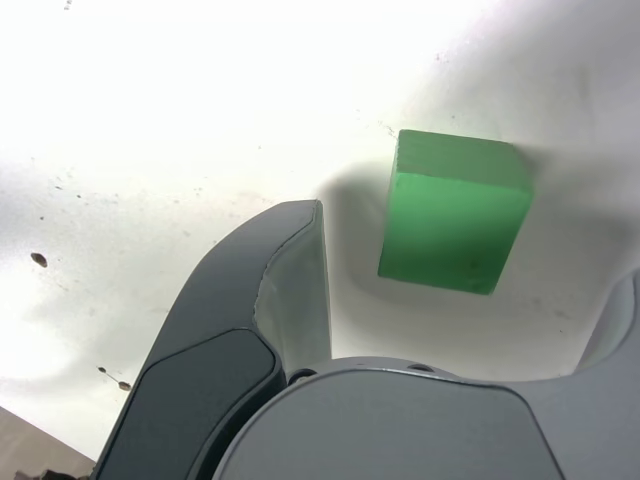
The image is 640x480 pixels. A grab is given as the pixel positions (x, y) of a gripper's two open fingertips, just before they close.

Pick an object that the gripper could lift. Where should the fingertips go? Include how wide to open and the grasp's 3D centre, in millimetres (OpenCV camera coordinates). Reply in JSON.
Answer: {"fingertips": [[331, 178], [575, 190]], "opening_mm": 86, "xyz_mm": [48, -21, 142]}

